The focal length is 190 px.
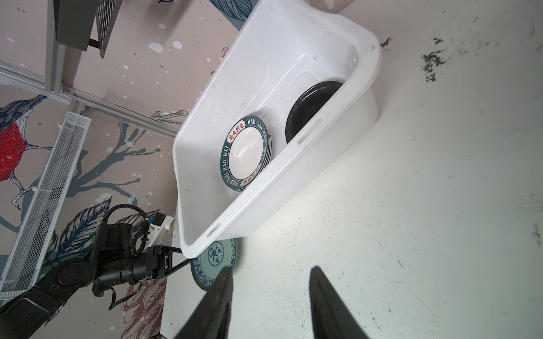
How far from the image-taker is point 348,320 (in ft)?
0.206

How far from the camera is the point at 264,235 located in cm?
42.1

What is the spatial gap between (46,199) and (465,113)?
36.56 inches

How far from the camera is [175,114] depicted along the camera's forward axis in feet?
2.553

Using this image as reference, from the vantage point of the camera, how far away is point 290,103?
0.459 metres

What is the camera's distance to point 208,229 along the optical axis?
313 millimetres

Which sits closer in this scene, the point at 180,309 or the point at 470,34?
the point at 470,34

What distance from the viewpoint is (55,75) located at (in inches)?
20.88

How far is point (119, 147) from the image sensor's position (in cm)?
71.7

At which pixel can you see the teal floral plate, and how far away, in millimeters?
[215,258], 477 millimeters

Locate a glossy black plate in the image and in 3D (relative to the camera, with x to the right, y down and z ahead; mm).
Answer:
(311, 105), at (84, -118, 394)

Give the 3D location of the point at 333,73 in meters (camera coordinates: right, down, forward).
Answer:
(0.127, -0.175, 0.385)

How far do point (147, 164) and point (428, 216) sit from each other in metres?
0.883

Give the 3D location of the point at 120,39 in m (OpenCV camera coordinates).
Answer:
(-0.393, -0.310, 0.497)

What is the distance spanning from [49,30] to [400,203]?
767 mm

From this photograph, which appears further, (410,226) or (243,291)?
(243,291)

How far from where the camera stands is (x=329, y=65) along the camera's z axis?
1.275 ft

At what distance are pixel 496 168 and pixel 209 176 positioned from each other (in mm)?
524

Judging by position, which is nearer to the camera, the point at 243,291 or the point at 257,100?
the point at 243,291

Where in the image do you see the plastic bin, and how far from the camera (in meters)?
(323, 164), 0.327 meters
